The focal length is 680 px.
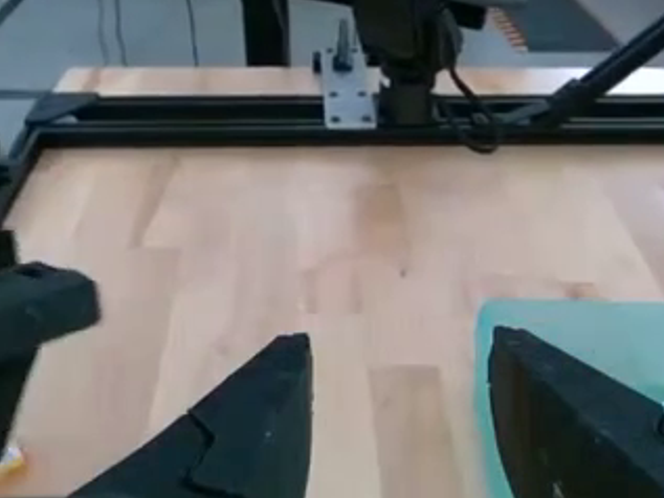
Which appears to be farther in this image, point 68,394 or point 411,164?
point 411,164

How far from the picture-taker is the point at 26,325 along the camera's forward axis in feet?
0.74

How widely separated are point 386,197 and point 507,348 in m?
0.52

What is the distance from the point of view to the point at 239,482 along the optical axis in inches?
2.40

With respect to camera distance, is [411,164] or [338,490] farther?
[411,164]

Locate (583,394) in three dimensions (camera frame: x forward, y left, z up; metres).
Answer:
(0.079, -0.029, -0.017)

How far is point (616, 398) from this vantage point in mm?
78

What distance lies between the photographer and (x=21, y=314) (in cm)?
22.5

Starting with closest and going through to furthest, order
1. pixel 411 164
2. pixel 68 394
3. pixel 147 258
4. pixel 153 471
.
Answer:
pixel 153 471 < pixel 68 394 < pixel 147 258 < pixel 411 164

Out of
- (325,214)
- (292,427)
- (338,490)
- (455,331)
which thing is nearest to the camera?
(292,427)

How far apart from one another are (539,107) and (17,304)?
1.840 ft

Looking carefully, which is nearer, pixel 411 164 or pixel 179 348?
pixel 179 348

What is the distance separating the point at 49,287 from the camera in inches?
9.31

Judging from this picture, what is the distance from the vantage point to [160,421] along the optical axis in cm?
42.8

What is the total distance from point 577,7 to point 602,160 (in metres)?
2.59

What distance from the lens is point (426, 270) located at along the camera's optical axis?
53.9 cm

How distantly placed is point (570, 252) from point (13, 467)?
433mm

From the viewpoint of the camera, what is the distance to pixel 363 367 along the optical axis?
46.3cm

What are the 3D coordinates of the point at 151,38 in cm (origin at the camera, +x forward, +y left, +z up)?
(268.3, 71.9, 84.2)

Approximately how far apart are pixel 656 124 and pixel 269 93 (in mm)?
411

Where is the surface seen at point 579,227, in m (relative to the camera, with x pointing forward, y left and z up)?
(0.584, -0.214, 0.019)

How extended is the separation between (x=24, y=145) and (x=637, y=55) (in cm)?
58.6

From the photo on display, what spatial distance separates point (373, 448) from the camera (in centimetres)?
41.4
